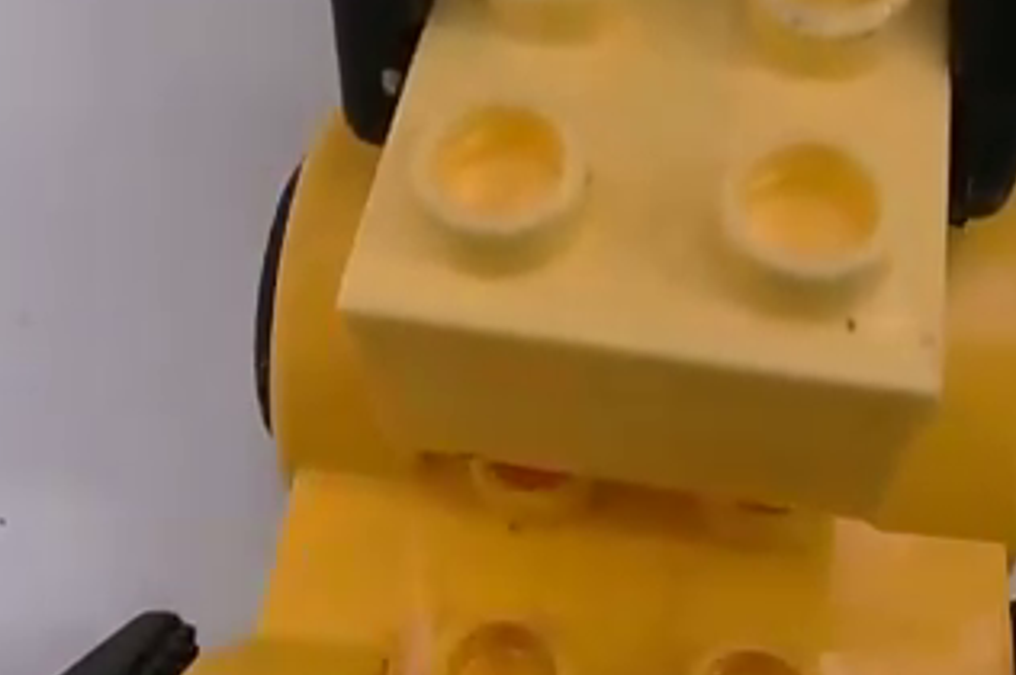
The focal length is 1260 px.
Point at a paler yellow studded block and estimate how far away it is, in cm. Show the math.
Pixel: (647, 255)
Endpoints: (385, 153), (945, 212)
Size in the image = sqrt((945 - 385)^2 + (212 - 153)^2) = 563 px
True size ≈ 3.3 cm
Depth = focal length * true size / size in the image = 1260 * 3.3 / 563 = 7.4 cm
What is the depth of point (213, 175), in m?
0.130
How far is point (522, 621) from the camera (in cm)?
8.0
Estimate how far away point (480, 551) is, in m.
0.085
